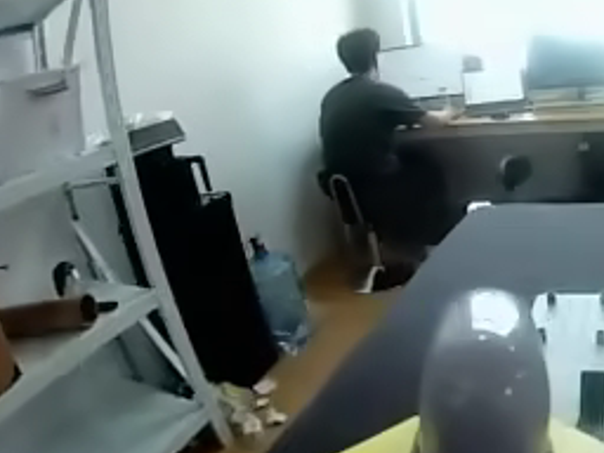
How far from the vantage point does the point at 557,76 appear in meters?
2.30

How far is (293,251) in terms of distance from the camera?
104.47 inches

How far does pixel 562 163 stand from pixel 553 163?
5.2 centimetres

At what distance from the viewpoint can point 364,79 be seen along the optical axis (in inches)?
87.64

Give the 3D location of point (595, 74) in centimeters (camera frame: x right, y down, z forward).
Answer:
(148.4, -83.1, 218.2)

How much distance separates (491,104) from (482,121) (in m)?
0.33

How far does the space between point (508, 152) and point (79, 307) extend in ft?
7.26

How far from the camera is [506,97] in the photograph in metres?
2.42

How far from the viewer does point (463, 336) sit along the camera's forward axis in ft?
0.29

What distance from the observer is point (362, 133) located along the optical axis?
2.23 m

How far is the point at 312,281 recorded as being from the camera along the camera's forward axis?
8.660 ft

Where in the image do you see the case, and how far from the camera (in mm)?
(489,373), 82 mm

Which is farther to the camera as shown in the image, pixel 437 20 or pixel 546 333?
pixel 437 20

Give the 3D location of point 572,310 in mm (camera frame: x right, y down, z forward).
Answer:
(282, 91, 464)

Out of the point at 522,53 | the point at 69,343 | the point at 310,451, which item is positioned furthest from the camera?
the point at 522,53

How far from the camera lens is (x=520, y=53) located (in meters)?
2.64

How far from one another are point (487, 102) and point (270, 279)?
4.893 ft

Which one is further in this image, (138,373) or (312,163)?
(312,163)
